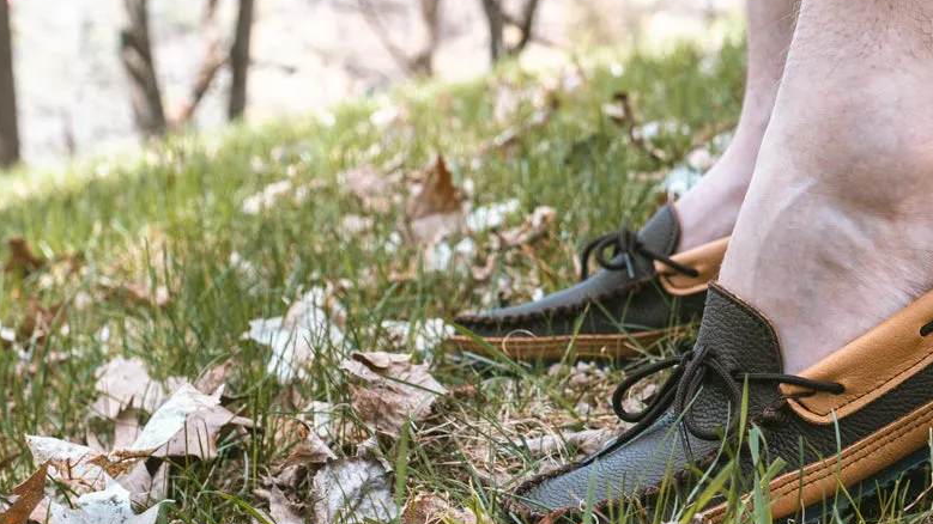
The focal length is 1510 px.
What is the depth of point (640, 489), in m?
0.548
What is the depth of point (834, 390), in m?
0.561
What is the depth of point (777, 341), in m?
0.577
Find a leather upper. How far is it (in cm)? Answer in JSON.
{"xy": [880, 371], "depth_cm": 56.5}
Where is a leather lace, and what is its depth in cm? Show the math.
Location: (695, 381)
Edge pixels: (615, 395), (838, 383)
Apparent span = √((838 - 615)² + (395 - 383)²) = 223 px
Physical span ≈ 8.6 cm
Distance from the camera = focal length · physical span / apparent span = 1510 · 8.6 / 223 = 58.2 cm
